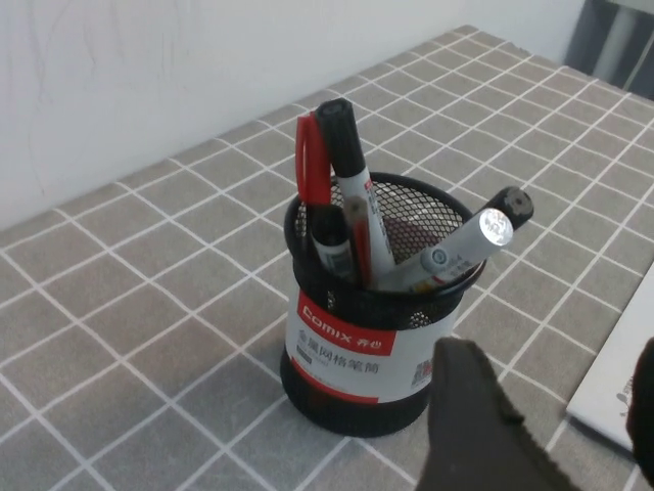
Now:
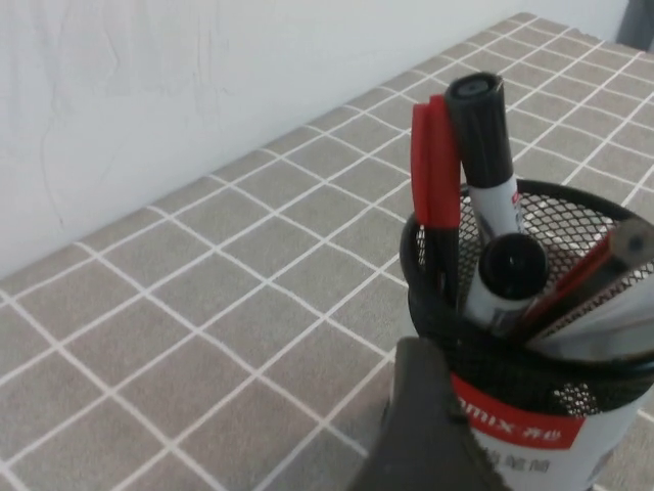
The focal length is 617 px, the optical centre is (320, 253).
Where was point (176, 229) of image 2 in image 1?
[137, 202]
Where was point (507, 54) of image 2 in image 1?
[444, 64]
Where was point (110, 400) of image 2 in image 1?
[77, 327]
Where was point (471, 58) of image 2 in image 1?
[411, 67]
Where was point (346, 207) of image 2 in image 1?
[282, 190]
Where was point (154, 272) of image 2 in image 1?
[118, 234]
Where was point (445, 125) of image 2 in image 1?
[316, 131]
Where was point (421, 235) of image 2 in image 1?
[302, 209]
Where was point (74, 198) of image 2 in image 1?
[54, 172]
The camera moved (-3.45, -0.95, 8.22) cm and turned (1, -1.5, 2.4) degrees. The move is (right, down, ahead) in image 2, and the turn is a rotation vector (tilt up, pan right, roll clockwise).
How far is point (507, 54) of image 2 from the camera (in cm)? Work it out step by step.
Same point in image 1: (444, 64)
Lens distortion: small
Corrected for the turn = (444, 64) rotated by (-1, 1.5, -2.4) degrees = (452, 69)
Parallax in x = 452 − 507 = -55 px
Pixels from centre = 452 − 320 = 132 px
Depth = (focal length × move right − pixels from centre × move ahead) / parallax = (617 × (-3.45) − 132 × 8.22) / (-55) = (-2128.65 − 1085.04) / (-55) = -3213.69 / (-55) = 58.4 cm
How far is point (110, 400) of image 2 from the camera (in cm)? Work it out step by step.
Same point in image 1: (77, 327)
Lens distortion: small
Corrected for the turn = (77, 327) rotated by (-1, 1.5, -2.4) degrees = (98, 347)
Parallax in y = 347 − 400 = -53 px
Pixels from centre = 347 − 253 = 94 px
Depth = (focal length × move down − pixels from centre × move ahead) / parallax = (617 × (-0.95) − 94 × 8.22) / (-53) = (-586.15 − 772.68) / (-53) = -1358.83 / (-53) = 25.6 cm
